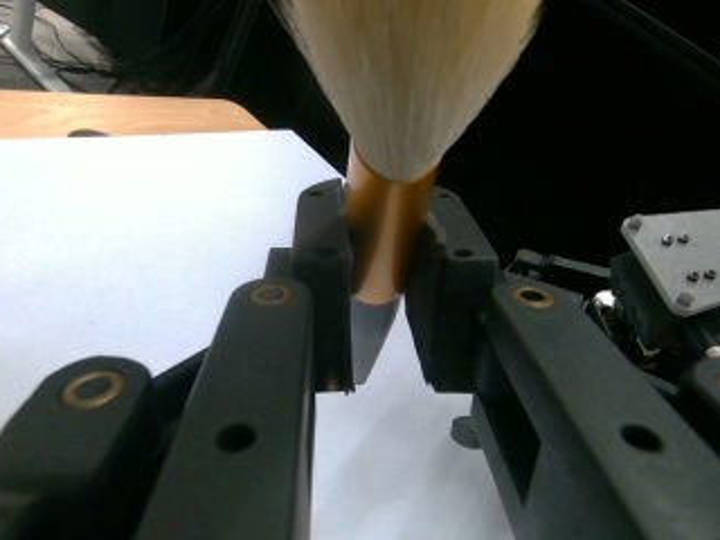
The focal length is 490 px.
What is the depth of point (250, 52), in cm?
144.7
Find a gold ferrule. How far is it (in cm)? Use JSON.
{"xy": [388, 203], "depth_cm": 9.2}
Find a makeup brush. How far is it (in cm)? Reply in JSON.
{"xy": [410, 59], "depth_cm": 7.0}
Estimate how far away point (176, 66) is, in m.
1.68
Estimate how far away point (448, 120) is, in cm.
7.8
